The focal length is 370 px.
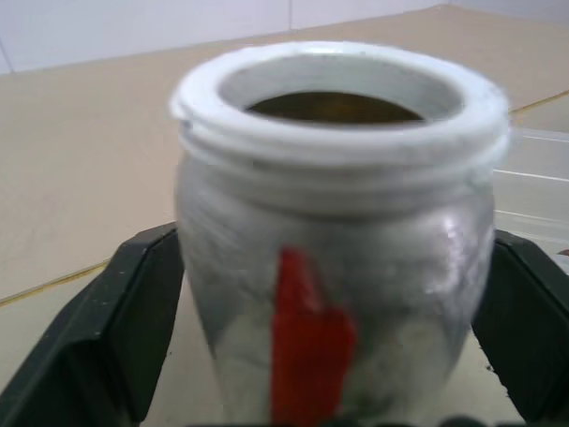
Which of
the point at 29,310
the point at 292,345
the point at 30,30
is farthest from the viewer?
the point at 30,30

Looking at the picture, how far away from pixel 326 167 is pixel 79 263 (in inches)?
6.20

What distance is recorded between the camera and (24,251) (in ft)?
0.605

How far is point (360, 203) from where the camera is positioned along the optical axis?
0.065 m

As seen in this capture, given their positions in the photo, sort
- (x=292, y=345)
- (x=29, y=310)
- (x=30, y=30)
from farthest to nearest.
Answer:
(x=30, y=30) → (x=29, y=310) → (x=292, y=345)

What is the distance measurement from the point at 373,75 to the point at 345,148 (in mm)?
18

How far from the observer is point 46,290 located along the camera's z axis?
0.164 meters

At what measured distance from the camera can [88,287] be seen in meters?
0.065

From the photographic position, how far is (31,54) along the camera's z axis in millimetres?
435

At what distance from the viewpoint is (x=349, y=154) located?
65 mm

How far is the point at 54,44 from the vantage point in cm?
44.1

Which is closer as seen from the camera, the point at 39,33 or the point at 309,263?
the point at 309,263

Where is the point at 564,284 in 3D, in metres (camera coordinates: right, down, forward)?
(0.051, 0.013, 0.066)

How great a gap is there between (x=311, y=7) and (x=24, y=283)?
578 mm

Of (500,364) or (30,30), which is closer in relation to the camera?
(500,364)

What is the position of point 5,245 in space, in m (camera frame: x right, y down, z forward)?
(-0.145, 0.017, 0.189)

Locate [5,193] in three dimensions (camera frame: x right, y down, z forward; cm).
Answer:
(-17.6, -1.3, 22.9)

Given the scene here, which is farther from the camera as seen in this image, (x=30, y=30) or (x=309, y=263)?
(x=30, y=30)

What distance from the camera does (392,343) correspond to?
0.213 ft

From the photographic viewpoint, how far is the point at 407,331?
0.213ft

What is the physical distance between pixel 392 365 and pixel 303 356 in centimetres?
1.9

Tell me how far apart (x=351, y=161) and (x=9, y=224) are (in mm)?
216
